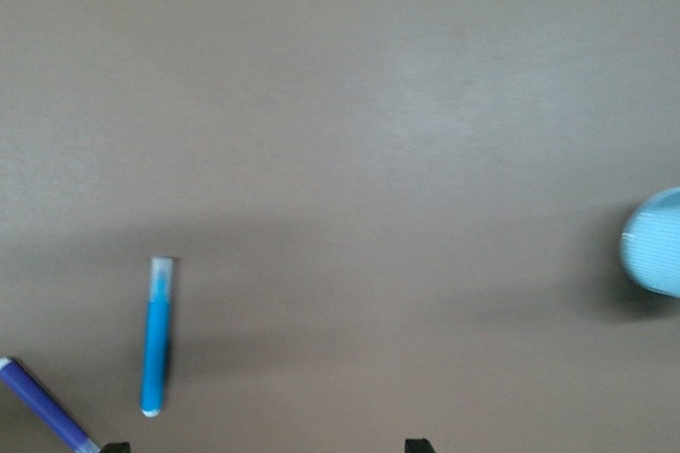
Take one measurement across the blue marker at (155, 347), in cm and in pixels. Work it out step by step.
Real size ~ 13.2 cm
Edges: (151, 416), (162, 257)
Apparent size = sqrt((162 - 151)**2 + (416 - 257)**2) = 159 px
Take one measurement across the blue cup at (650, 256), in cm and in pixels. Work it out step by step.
Real size ~ 6.7 cm
Edges: (650, 199), (650, 289)
Apparent size = 289 - 199 = 90 px
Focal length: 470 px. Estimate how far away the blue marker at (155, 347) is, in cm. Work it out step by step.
Distance from the camera = focal length * real size / apparent size = 470 * 13.2 / 159 = 39.0 cm
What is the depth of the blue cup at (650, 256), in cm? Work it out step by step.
Distance from the camera = focal length * real size / apparent size = 470 * 6.7 / 90 = 35.0 cm
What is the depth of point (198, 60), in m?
0.330
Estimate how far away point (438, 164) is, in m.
0.341
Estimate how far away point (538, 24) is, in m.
0.318
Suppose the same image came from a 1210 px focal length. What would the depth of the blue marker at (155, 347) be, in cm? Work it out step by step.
Distance from the camera = focal length * real size / apparent size = 1210 * 13.2 / 159 = 100.5 cm
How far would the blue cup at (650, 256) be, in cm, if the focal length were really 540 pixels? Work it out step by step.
Distance from the camera = focal length * real size / apparent size = 540 * 6.7 / 90 = 40.2 cm
